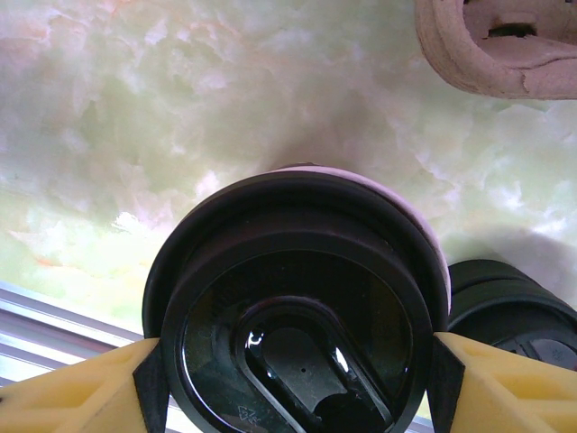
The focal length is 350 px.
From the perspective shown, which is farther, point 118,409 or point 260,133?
point 260,133

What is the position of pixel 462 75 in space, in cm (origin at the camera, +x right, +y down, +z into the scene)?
(6.6, -5.5, 13.4)

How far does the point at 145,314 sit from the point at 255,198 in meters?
0.046

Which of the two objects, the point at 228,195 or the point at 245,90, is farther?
the point at 245,90

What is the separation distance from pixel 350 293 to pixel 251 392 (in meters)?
0.038

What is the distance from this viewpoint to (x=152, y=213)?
0.217 meters

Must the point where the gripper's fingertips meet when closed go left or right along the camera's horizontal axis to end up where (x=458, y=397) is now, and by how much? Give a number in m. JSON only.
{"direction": "right", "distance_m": 0.034}

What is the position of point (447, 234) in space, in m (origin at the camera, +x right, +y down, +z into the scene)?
(0.096, 0.011, 0.215)

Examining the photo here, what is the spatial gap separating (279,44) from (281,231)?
0.145 m

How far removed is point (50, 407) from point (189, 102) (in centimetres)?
16.7

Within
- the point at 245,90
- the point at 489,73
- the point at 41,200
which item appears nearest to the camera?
the point at 489,73

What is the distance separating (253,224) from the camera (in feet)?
0.280

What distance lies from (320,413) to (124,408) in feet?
0.161

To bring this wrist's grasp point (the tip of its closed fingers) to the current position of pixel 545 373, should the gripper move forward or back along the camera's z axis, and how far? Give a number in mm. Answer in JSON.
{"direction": "back", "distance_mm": 24}

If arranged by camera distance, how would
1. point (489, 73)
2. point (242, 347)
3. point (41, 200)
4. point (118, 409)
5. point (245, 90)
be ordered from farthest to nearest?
point (41, 200)
point (245, 90)
point (489, 73)
point (242, 347)
point (118, 409)

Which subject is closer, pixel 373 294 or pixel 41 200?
pixel 373 294

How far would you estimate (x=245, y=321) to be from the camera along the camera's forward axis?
0.279 ft

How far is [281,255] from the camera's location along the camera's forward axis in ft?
0.273

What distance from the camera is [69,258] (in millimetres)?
228

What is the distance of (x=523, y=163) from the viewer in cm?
20.2

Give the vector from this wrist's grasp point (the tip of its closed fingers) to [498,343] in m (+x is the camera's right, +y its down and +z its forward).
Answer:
(0.095, 0.023, 0.070)

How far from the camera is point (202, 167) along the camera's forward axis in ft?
0.683

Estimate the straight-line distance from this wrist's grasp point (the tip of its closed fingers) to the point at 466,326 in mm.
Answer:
124

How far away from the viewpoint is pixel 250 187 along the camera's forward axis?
0.090 metres

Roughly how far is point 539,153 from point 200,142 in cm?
19.6

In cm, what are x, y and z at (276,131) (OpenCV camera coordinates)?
(-0.8, -4.9, 20.1)

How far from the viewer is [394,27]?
184 mm
